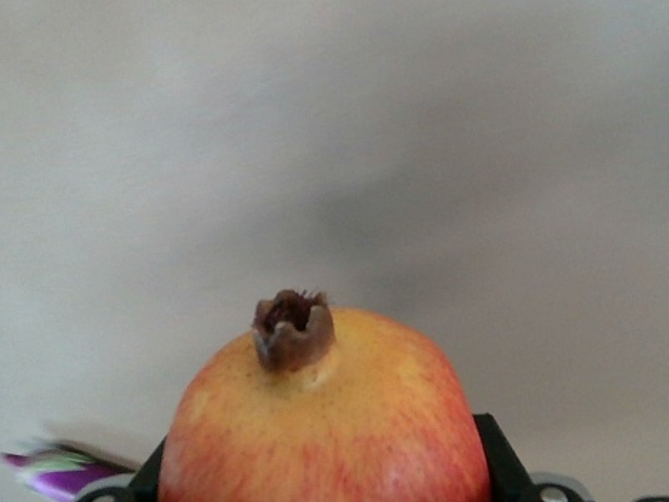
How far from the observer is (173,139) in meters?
0.33

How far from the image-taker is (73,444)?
1.649 feet

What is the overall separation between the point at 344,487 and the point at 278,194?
230 mm

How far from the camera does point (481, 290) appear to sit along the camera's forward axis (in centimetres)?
30.1

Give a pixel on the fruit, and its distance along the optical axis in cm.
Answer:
(323, 457), 10.5 cm

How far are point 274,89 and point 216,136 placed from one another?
0.155 feet

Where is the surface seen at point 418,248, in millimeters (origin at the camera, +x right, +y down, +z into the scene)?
(47, -1, 302)

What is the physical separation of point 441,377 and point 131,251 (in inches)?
11.69

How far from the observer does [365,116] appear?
27.9 cm

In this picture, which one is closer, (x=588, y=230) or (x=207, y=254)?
(x=588, y=230)

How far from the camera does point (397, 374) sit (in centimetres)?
11.8

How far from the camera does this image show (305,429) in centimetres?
10.9

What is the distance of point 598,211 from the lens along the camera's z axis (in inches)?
10.24

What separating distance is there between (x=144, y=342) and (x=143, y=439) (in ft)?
0.34

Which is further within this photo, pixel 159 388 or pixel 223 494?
pixel 159 388

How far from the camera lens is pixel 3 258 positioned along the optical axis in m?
0.42

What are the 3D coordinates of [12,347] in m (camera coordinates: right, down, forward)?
(-0.260, 0.077, 0.467)

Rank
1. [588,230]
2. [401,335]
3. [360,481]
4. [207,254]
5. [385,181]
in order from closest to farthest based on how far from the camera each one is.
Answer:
[360,481], [401,335], [588,230], [385,181], [207,254]
